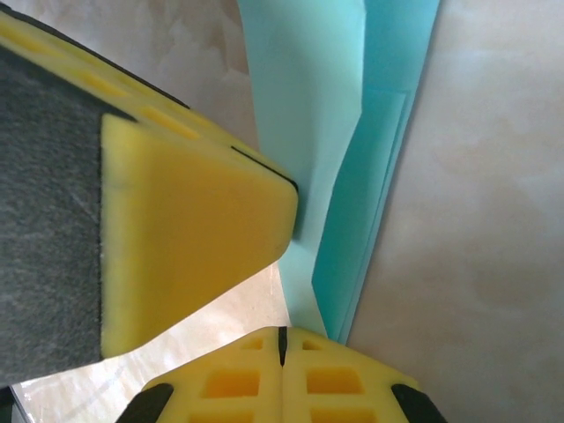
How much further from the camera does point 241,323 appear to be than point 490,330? ~0.040 m
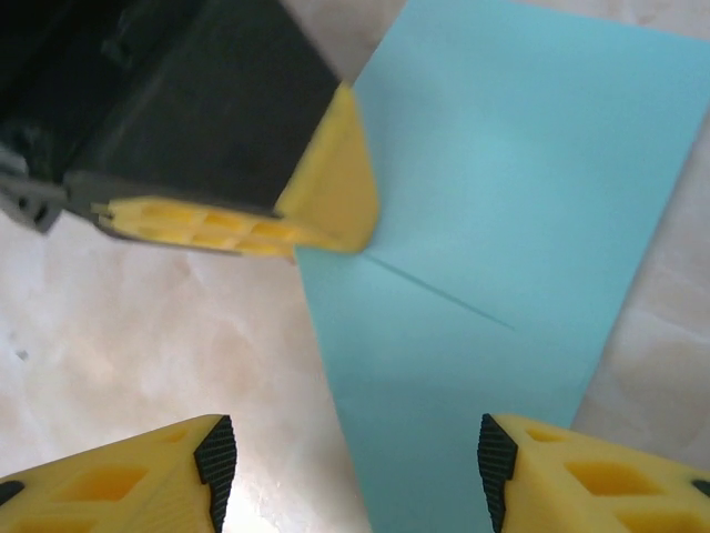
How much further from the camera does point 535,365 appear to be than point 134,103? ~0.045 m
